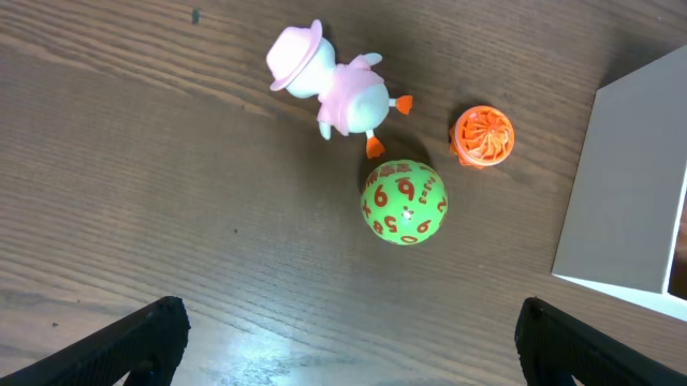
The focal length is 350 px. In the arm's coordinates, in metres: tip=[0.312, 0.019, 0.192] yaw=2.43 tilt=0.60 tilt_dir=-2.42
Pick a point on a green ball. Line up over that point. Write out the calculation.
Green ball: pixel (404, 202)
Spot straight below the gripper: (322, 266)
Gap right in the picture: about 0.055 m
Gap up in the picture: about 0.048 m
Picture right, in the arm's axes = (cos(yaw), sin(yaw)) = (cos(2.43), sin(2.43)) = (-0.757, 0.653)
Picture up, in the arm's axes = (-sin(yaw), cos(yaw)) = (-0.653, -0.757)
Move = gap right * picture right + gap up * picture up = 0.055 * (-0.757, 0.653) + 0.048 * (-0.653, -0.757) = (-0.073, 0.000) m
Target = tip + move = (0.312, 0.019) + (-0.073, 0.000) = (0.239, 0.019) m
Length of the move = sqrt((-0.073)^2 + 0.000^2) = 0.073 m
Lined up to begin with (within 0.02 m)? 0.073 >= 0.02, so no
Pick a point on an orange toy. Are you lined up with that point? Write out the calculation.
Orange toy: pixel (483, 135)
Spot straight below the gripper: (322, 266)
Gap right in the picture: about 0.134 m
Gap up in the picture: about 0.110 m
Picture right, in the arm's axes = (cos(yaw), sin(yaw)) = (cos(2.43), sin(2.43)) = (-0.757, 0.653)
Picture up, in the arm's axes = (-sin(yaw), cos(yaw)) = (-0.653, -0.757)
Move = gap right * picture right + gap up * picture up = 0.134 * (-0.757, 0.653) + 0.110 * (-0.653, -0.757) = (-0.173, 0.004) m
Target = tip + move = (0.312, 0.019) + (-0.173, 0.004) = (0.139, 0.023) m
Length of the move = sqrt((-0.173)^2 + 0.004^2) = 0.173 m
Lined up (within 0.02 m)? 0.173 >= 0.02, so no
